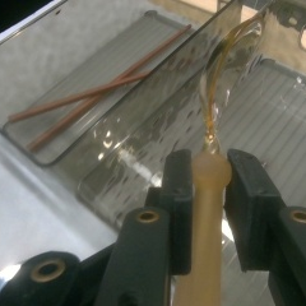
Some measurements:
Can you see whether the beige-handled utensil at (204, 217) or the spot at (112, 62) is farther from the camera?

spot at (112, 62)

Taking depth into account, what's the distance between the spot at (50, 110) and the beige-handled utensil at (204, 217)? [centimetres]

26.5

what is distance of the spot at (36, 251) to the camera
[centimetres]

24.9

